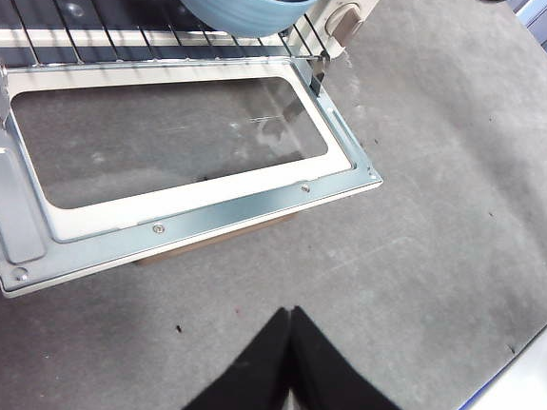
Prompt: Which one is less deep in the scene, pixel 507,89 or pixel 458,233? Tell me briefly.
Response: Pixel 458,233, by the look of it.

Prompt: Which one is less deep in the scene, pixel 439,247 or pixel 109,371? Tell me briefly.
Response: Pixel 109,371, by the look of it.

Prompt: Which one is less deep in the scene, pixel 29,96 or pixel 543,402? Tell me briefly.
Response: Pixel 29,96, by the look of it.

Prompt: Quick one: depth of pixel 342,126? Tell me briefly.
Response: Depth: 0.40 meters.

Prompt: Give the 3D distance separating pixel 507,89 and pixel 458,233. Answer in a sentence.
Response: It comes to 0.38 meters.

